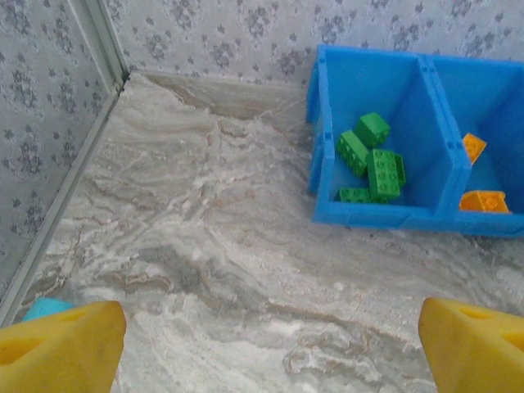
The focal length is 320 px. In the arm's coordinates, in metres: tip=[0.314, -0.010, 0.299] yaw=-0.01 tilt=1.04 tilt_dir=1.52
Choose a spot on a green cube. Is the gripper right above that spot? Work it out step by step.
Green cube: pixel (352, 149)
Going straight down, the gripper lands at: (250, 385)
Error right in the image ~ 0.133 m
Error up in the image ~ 0.287 m
Image right, in the arm's axes = (cos(yaw), sin(yaw)) = (cos(-0.01), sin(-0.01)) = (1.000, -0.010)
Image up, in the arm's axes = (-sin(yaw), cos(yaw)) = (0.010, 1.000)
Move = error right * image right + error up * image up = 0.133 * (1.000, -0.010) + 0.287 * (0.010, 1.000) = (0.136, 0.286) m
New position = tip + move = (0.314, -0.010) + (0.136, 0.286) = (0.450, 0.276) m
Length of the move = sqrt(0.136**2 + 0.286**2) = 0.317 m
Lined up (within 0.02 m)? 0.317 >= 0.02, so no
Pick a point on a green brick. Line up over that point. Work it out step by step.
Green brick: pixel (372, 130)
Going straight down, the gripper lands at: (250, 385)
Error right in the image ~ 0.168 m
Error up in the image ~ 0.326 m
Image right, in the arm's axes = (cos(yaw), sin(yaw)) = (cos(-0.01), sin(-0.01)) = (1.000, -0.010)
Image up, in the arm's axes = (-sin(yaw), cos(yaw)) = (0.010, 1.000)
Move = error right * image right + error up * image up = 0.168 * (1.000, -0.010) + 0.326 * (0.010, 1.000) = (0.171, 0.324) m
New position = tip + move = (0.314, -0.010) + (0.171, 0.324) = (0.485, 0.314) m
Length of the move = sqrt(0.171**2 + 0.324**2) = 0.366 m
Lined up to begin with (within 0.02 m)? 0.366 >= 0.02, so no
